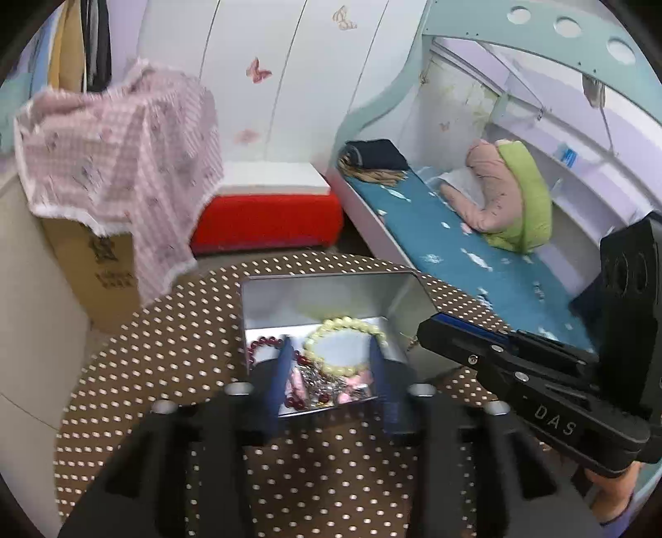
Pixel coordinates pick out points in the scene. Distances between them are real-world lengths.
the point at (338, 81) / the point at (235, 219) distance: 35.2 inches
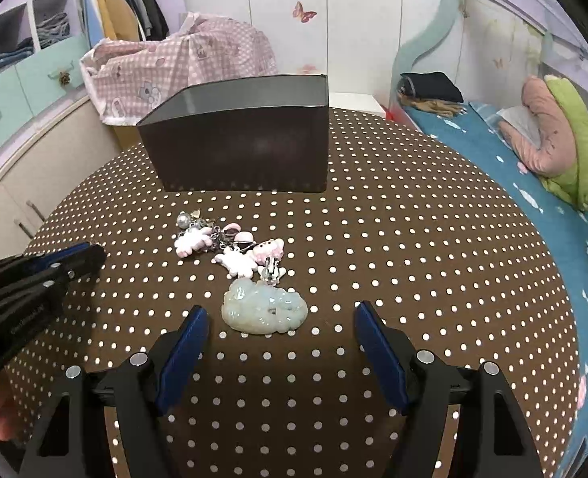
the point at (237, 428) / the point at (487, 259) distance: 7.4 inches
